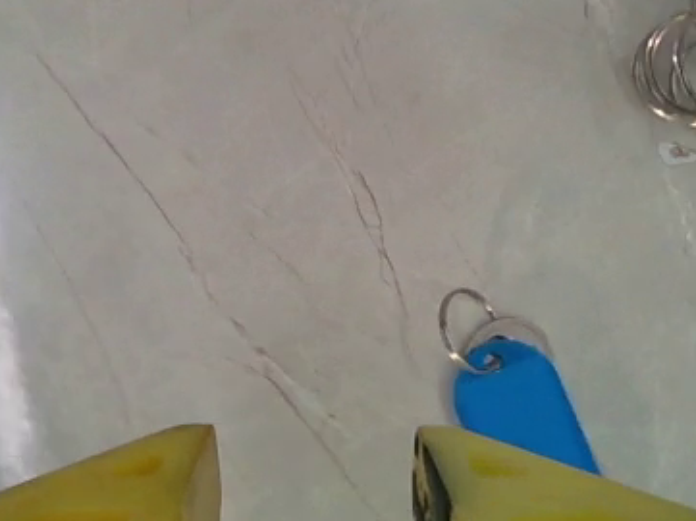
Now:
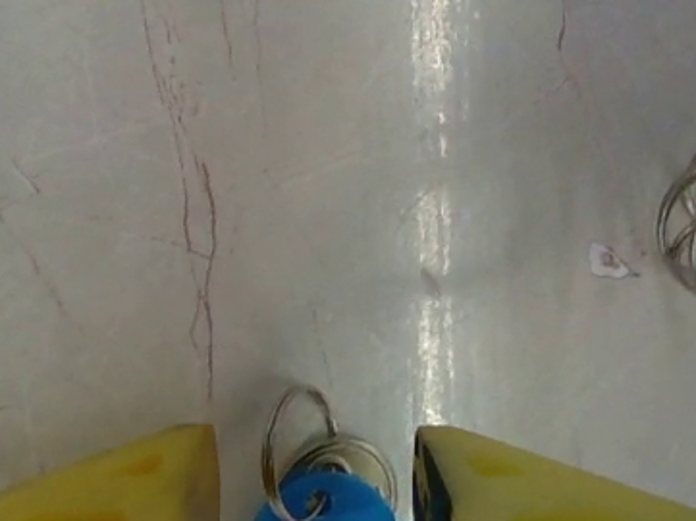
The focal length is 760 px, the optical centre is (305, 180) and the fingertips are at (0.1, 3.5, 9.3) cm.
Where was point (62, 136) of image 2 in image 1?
[273, 181]
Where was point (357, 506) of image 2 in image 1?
[522, 358]
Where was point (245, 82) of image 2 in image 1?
[370, 115]
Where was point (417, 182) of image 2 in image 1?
[507, 141]
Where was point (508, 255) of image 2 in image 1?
[592, 171]
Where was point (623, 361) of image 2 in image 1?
out of view
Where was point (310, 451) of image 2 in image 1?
[478, 329]
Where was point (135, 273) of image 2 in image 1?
[337, 247]
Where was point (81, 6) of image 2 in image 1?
[260, 105]
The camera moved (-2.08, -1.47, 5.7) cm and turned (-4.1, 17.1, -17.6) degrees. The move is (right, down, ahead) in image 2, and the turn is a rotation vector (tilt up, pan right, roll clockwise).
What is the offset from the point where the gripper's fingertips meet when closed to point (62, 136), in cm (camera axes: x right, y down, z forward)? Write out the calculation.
Match in image 1: (273, 181)
Lens distortion: small
Without the rotation = (273, 181) rotated by (4.1, -17.1, 17.6) degrees = (49, 79)
Shift in y = 79 − 136 = -57 px
Pixels from centre = 79 − 180 = -101 px
Depth = (focal length × move down − pixels from centre × move ahead) / shift = (760 × (-1.47) − (-101) × 5.7) / (-57) = (-1117.2 − (-575.7)) / (-57) = -541.5 / (-57) = 9.5 cm
Right of the camera = (x − centre x) × depth / focal length = (62 − 305) × 9.5 / 760 = -3.0 cm
Down from the camera = (y − centre y) × depth / focal length = (136 − 180) × 9.5 / 760 = -0.6 cm
Offset = (right, down, depth) − fingertips = (-3.0, -0.6, 9.5) − (0.1, 3.5, 9.3) = (-3.1, -4.1, 0.2) cm
Between the fingers? no
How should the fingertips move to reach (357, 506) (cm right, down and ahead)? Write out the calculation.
Match in image 1: (522, 358)
Lens distortion: small
Without the rotation = (522, 358) rotated by (4.1, -17.1, 17.6) degrees = (239, 318)
Shift in y = 318 − 506 = -188 px
Pixels from centre = 318 − 180 = 138 px
Depth = (focal length × move down − pixels from centre × move ahead) / shift = (760 × (-1.47) − 138 × 5.7) / (-188) = (-1117.2 − 786.6) / (-188) = -1903.8 / (-188) = 10.1 cm
Right of the camera = (x − centre x) × depth / focal length = (357 − 305) × 10.1 / 760 = 0.7 cm
Down from the camera = (y − centre y) × depth / focal length = (506 − 180) × 10.1 / 760 = 4.3 cm
Offset = (right, down, depth) − fingertips = (0.7, 4.3, 10.1) − (0.1, 3.5, 9.3) = (0.6, 0.8, 0.8) cm
Between the fingers? maybe
